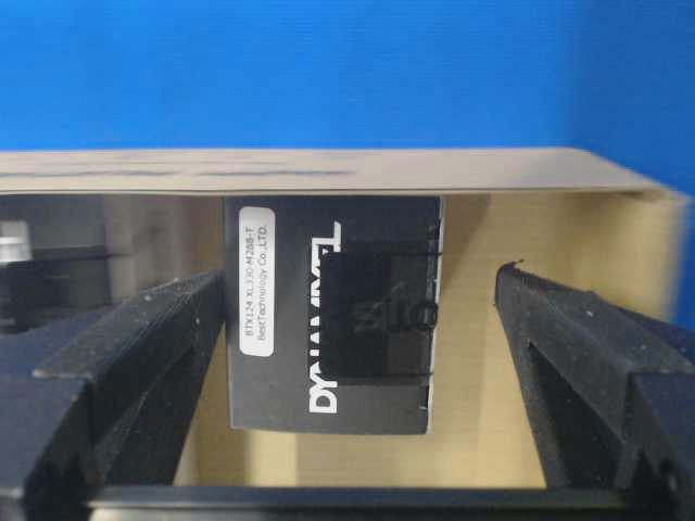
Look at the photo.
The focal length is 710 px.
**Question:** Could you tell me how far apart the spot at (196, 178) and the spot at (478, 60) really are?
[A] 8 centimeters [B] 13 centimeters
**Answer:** A

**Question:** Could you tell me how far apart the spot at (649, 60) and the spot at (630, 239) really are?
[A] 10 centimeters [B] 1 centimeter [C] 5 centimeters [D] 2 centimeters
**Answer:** C

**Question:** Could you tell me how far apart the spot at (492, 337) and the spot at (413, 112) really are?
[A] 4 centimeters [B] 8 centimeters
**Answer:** B

